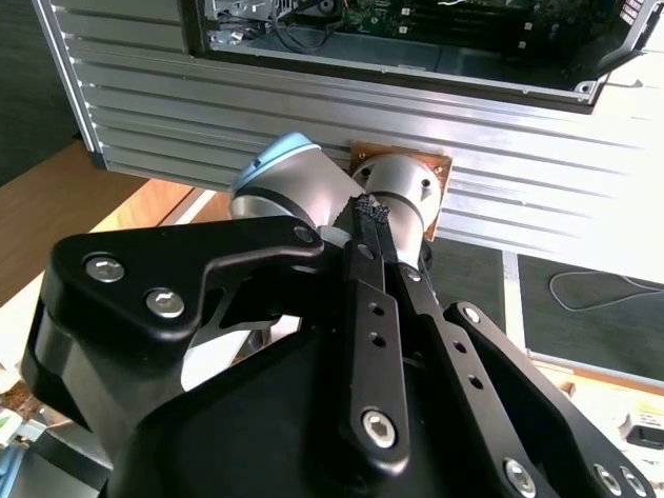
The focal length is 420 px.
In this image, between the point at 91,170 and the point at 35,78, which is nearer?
the point at 91,170

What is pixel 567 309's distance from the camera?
1.878 meters

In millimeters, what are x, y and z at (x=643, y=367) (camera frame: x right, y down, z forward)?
(1491, 570, 1974)

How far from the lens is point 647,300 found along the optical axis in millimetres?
1744

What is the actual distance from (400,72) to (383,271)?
349 mm

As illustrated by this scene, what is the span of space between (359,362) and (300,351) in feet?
0.045

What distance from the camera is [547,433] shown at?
0.088 metres

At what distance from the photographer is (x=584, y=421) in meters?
0.089

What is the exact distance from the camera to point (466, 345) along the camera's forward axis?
0.095 m

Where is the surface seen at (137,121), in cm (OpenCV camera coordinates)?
(-35.6, -23.3, 75.5)

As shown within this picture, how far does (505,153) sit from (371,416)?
2.033ft

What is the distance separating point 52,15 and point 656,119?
2.971 ft

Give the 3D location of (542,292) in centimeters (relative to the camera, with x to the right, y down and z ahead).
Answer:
(94.3, 19.3, 185.5)

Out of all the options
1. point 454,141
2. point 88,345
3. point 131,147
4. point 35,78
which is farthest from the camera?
point 35,78

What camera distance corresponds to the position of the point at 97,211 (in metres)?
1.221

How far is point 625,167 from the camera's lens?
0.576 metres

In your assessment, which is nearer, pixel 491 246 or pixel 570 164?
pixel 570 164

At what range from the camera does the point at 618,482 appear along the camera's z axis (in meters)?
0.076

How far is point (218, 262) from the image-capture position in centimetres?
8.9

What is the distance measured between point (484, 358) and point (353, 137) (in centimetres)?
58.9

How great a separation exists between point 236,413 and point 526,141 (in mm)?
626

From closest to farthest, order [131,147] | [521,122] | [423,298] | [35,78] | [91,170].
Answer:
[423,298] < [521,122] < [131,147] < [91,170] < [35,78]

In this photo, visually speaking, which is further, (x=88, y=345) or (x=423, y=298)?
(x=423, y=298)
